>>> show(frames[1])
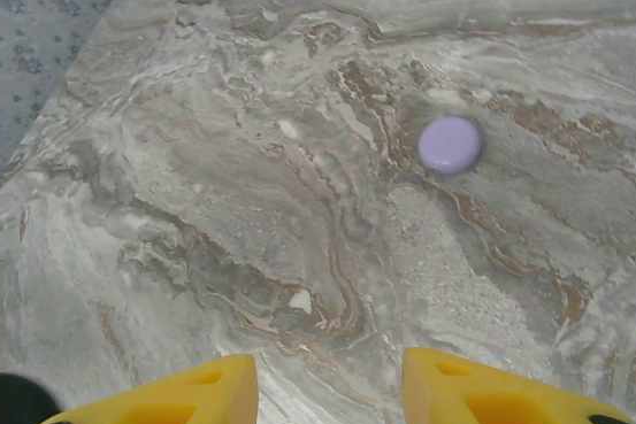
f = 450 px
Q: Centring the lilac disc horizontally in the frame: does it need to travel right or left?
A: Left.
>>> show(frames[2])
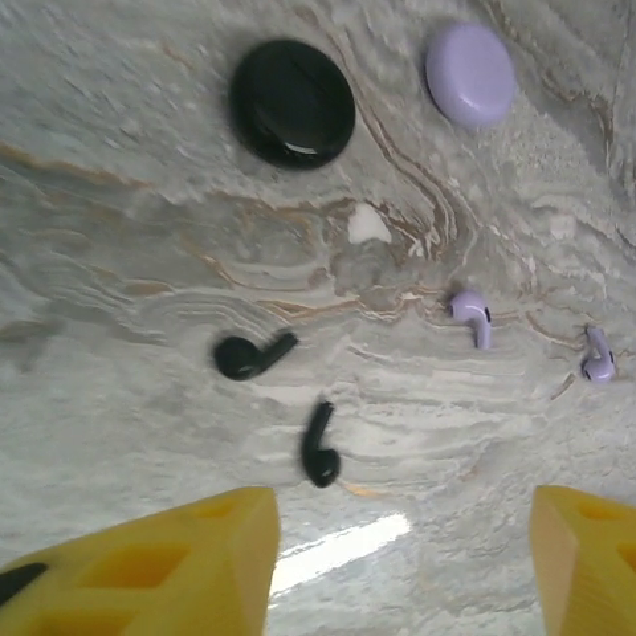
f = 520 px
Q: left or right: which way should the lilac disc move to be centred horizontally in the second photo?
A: Left.
